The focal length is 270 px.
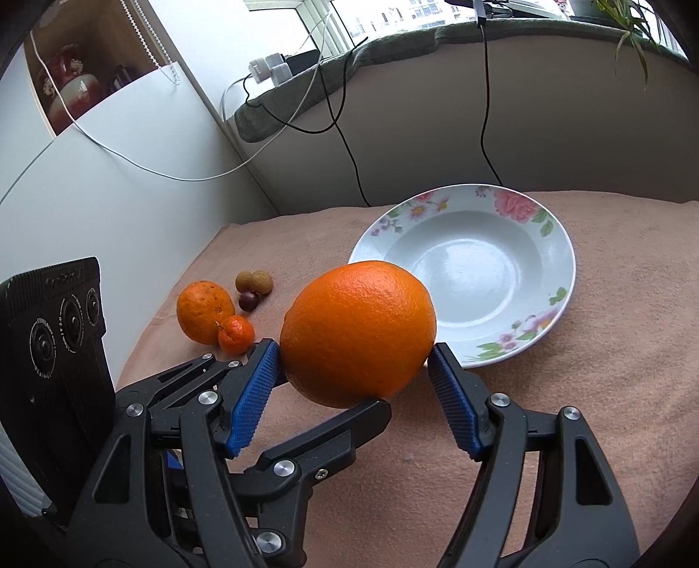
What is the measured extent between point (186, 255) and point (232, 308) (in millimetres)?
247

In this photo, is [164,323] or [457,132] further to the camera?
[164,323]

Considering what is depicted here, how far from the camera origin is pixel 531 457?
3.90 inches

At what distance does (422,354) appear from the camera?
0.328 feet

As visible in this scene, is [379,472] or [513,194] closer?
[379,472]

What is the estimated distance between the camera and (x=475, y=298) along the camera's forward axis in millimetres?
185

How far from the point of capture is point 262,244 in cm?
38.4

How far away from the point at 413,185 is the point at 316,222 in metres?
0.19

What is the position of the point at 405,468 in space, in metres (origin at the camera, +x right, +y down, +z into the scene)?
(0.032, 0.114, 0.127)

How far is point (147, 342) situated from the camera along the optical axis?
350 millimetres

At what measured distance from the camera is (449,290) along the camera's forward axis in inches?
7.87

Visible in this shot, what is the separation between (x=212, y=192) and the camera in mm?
482

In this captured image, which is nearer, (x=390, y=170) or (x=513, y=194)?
(x=513, y=194)

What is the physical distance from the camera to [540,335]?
0.387ft

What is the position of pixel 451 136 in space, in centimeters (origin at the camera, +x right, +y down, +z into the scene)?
(14.8, -20.7, 34.2)

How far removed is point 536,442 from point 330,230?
0.30 meters

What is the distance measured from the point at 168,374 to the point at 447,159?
43.1 cm

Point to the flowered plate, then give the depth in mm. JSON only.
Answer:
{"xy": [564, 245], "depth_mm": 146}
